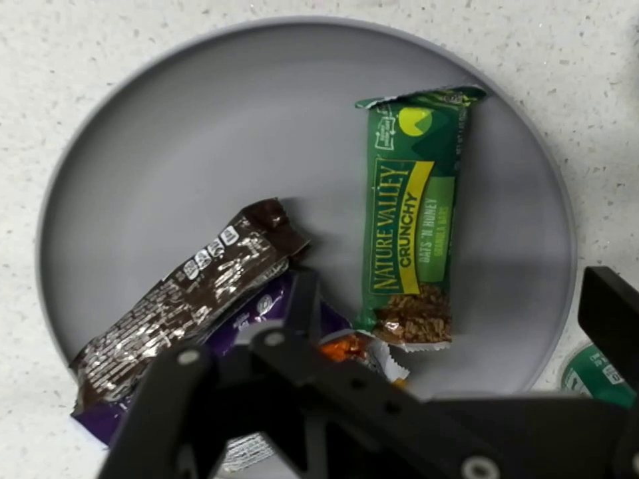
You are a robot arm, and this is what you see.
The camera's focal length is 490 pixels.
please estimate depth for pixel (38,305)
Give it in inches. Round it. -> approximately 10 inches
please estimate depth for pixel (24,60)
Give it in inches. Round it. -> approximately 8 inches
please estimate depth for pixel (217,143)
Give it in inches. Round it. -> approximately 9 inches
please estimate depth for pixel (145,340)
Give it in inches. Round it. -> approximately 9 inches
please estimate depth for pixel (29,64)
Give it in inches. Round it. -> approximately 9 inches
